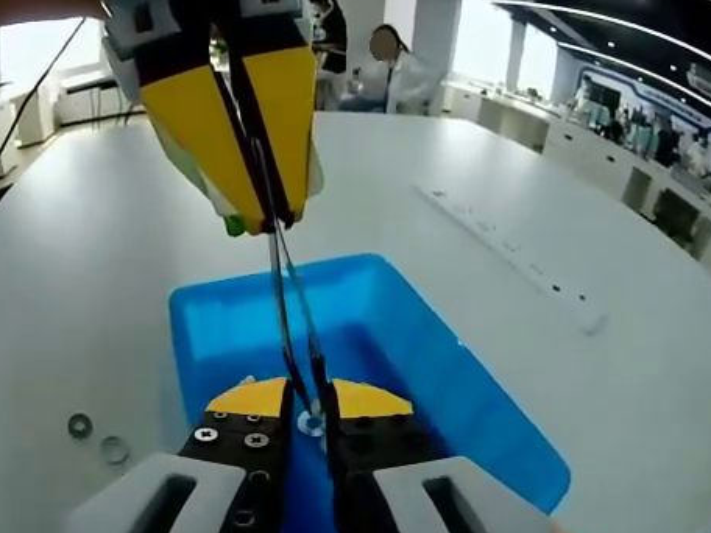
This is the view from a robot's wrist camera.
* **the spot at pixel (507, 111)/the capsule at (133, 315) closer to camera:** not in this picture
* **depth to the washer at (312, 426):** 15.0 cm
